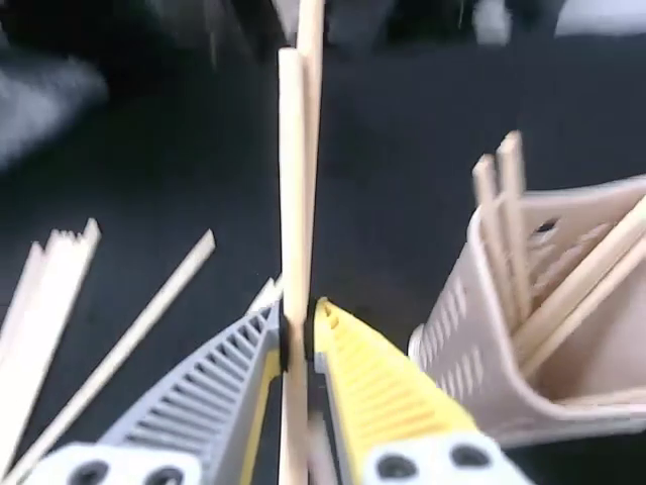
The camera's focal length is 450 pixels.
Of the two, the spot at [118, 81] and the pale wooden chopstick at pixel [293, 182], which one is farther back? That would be the spot at [118, 81].
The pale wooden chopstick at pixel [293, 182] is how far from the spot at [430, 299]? 212 mm
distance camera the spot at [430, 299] I'd estimate 310 mm.
